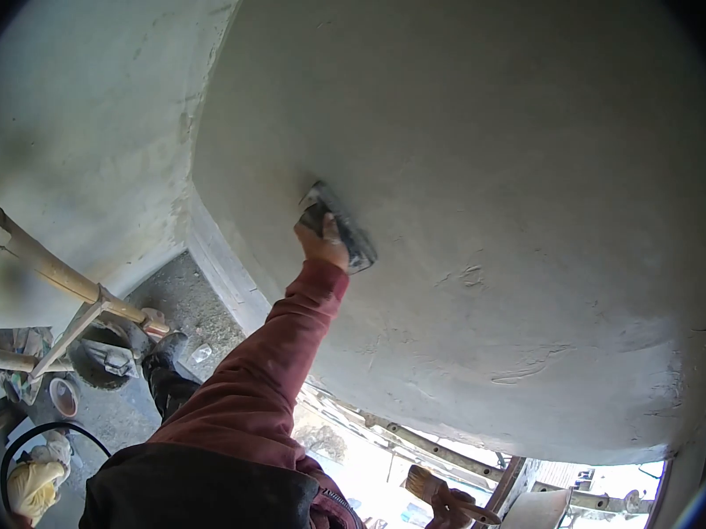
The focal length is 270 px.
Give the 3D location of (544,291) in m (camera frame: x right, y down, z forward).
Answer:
(0.228, 0.030, 0.262)

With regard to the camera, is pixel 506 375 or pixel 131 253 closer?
pixel 506 375

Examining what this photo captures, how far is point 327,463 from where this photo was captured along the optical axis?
1232 mm

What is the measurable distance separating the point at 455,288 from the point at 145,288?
2131mm

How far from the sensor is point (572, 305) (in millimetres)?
240

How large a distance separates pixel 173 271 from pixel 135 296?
0.380 metres

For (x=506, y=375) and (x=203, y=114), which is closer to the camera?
(x=506, y=375)

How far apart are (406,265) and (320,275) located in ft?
0.423

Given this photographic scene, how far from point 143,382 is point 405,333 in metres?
0.977

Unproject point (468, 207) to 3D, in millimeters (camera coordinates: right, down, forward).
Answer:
(131, -64, 282)

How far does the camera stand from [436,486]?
31.5 cm

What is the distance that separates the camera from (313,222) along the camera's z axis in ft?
1.388

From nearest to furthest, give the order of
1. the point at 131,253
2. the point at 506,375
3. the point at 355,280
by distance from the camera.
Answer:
the point at 506,375 → the point at 355,280 → the point at 131,253

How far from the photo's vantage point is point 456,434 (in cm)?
57.6

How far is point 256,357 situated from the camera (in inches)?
11.97

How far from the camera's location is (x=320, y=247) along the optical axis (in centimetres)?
39.7

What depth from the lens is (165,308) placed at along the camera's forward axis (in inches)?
65.25

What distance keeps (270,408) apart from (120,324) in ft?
3.274

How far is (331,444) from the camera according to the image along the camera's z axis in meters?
5.360

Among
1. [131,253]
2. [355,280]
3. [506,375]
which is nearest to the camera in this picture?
[506,375]

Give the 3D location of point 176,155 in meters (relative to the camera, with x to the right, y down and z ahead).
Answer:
(-0.533, -0.336, 0.647)

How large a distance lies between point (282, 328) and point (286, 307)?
37mm
